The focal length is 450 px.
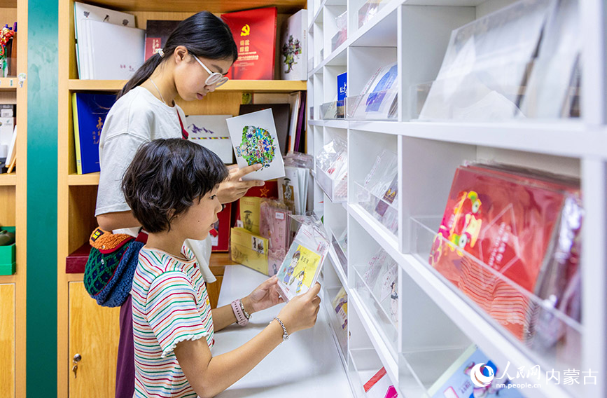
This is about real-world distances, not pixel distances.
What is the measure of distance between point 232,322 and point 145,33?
1656mm

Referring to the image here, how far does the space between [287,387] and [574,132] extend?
1028 millimetres

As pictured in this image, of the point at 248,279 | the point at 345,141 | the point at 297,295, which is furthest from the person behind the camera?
the point at 248,279

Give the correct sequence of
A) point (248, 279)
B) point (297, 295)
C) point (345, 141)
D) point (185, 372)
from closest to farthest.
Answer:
point (185, 372)
point (297, 295)
point (345, 141)
point (248, 279)

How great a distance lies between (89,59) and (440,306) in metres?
2.13

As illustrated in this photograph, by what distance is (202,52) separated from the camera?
1.63m

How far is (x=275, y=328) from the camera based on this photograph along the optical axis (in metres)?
1.21

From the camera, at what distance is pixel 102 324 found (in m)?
2.21

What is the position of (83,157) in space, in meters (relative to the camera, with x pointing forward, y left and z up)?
(2.18, 1.08, 0.20)

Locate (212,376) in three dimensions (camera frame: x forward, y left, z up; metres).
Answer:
(1.07, 0.22, -0.43)

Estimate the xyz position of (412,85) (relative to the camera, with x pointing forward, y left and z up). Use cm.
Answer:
(71, -17, 18)

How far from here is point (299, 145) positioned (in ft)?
7.84

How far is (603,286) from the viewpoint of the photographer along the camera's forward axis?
0.31 meters

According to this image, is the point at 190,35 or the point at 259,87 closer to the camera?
the point at 190,35

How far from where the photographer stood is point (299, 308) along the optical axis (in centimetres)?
125

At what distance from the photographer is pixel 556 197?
445 mm

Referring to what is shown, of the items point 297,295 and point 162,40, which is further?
point 162,40

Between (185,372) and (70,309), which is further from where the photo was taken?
(70,309)

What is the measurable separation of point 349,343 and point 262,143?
921mm

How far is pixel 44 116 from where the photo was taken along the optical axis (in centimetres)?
213

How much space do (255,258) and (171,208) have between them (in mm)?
1105

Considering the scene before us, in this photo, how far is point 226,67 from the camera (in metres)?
1.74

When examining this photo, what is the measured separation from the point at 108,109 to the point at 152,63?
0.70 meters
